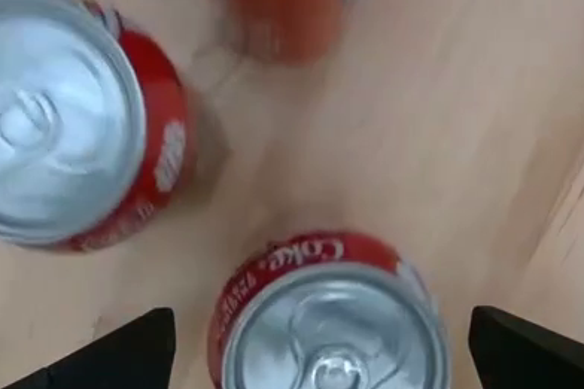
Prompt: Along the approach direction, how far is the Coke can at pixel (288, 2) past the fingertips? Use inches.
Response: Approx. 2.5 inches.

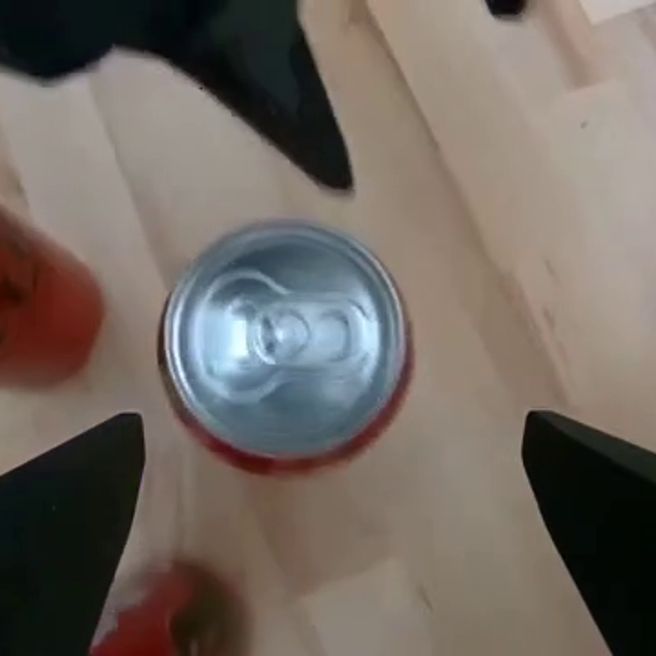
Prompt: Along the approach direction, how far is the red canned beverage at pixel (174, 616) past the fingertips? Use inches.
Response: Approx. 1.7 inches.

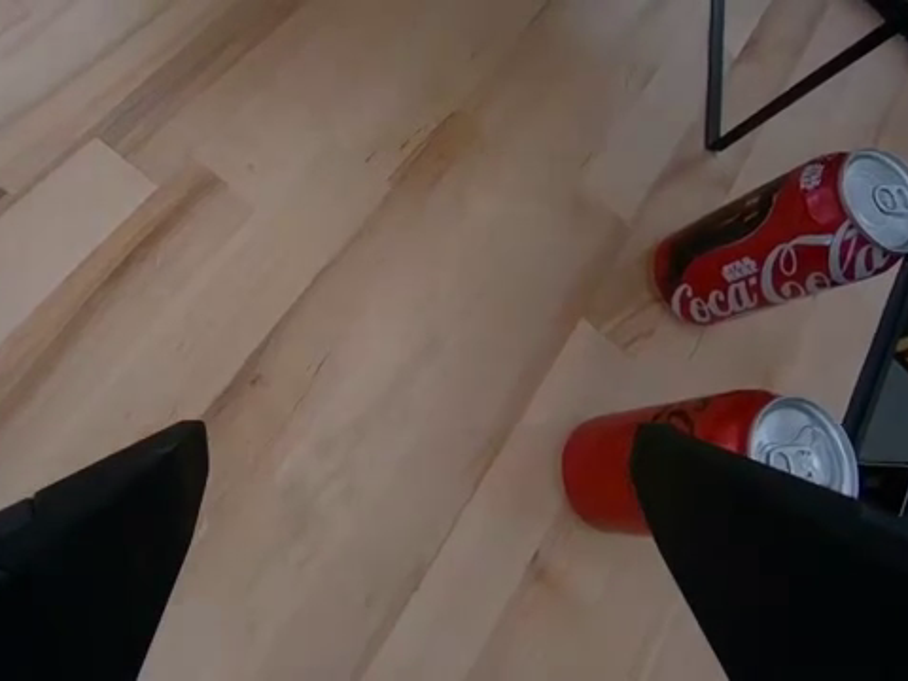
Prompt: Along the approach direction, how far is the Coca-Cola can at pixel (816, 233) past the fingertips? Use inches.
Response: Approx. 7.7 inches.

